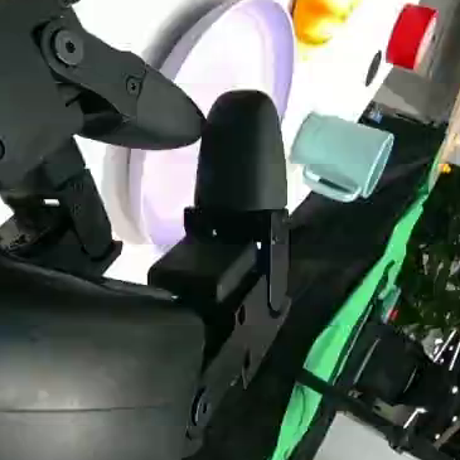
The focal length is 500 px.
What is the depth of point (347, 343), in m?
1.12
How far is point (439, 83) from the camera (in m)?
2.15
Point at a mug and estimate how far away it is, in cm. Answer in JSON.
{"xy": [344, 154], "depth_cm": 54.7}
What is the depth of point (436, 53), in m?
2.12
